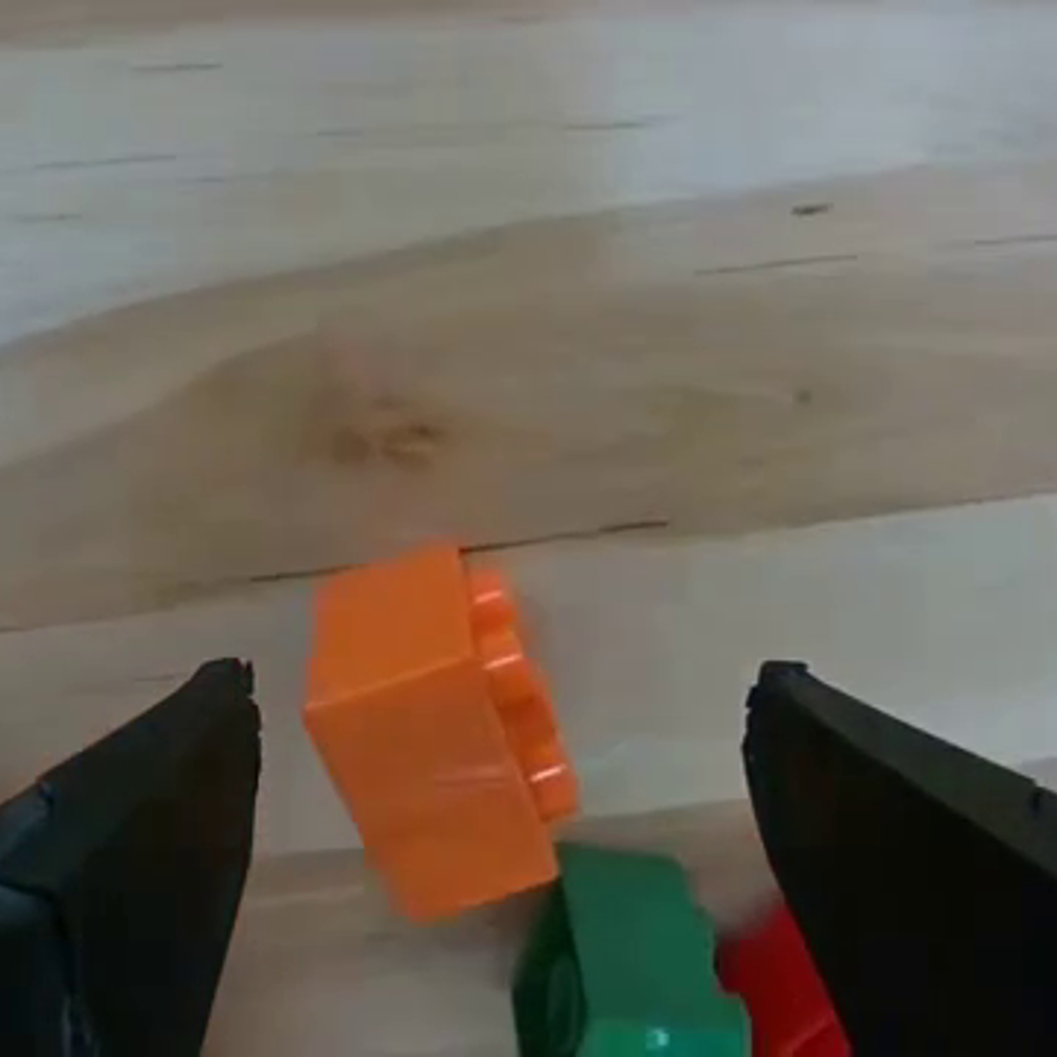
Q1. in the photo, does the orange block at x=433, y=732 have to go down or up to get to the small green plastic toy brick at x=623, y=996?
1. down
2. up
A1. 1. down

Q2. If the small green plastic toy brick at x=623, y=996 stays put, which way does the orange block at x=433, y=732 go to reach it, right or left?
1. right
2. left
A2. 1. right

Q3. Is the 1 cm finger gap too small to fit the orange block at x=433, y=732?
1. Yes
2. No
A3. 1. Yes

